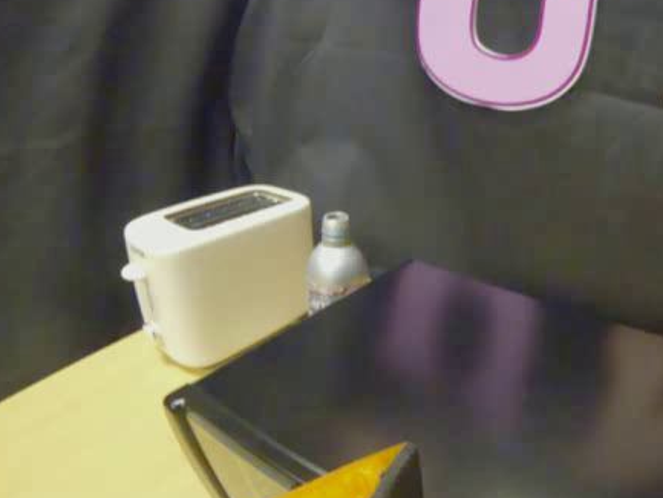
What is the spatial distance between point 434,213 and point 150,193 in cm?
46.2

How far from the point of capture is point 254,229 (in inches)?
21.76

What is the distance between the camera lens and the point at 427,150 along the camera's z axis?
700 mm

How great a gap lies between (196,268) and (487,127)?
40.7 centimetres

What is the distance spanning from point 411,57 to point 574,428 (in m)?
0.62

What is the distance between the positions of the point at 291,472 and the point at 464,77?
58.8cm

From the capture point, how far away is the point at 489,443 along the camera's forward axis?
0.619ft

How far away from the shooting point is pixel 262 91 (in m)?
0.81

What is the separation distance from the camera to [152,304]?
0.52 metres

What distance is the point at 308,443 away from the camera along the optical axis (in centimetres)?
19.8

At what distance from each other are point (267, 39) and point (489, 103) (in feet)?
1.34

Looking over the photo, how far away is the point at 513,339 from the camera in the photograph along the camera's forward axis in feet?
0.86

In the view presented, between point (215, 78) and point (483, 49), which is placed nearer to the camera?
point (483, 49)

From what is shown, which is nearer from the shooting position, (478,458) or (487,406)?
(478,458)

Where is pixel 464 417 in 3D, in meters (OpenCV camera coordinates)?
(0.054, 0.086, 0.207)

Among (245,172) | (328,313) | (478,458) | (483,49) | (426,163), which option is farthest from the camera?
(245,172)

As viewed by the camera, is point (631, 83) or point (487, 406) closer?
point (487, 406)

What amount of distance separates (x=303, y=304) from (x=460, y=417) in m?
0.44

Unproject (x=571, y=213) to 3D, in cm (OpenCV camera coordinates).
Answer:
(29.0, -5.1, 56.0)

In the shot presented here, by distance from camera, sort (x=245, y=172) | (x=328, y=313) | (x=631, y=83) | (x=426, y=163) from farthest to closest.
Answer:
(x=245, y=172) → (x=426, y=163) → (x=631, y=83) → (x=328, y=313)

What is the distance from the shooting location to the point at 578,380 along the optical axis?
22.1cm

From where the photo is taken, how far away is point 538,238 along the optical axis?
24.02 inches

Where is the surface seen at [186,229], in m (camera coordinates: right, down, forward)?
(-0.161, -0.023, 0.529)
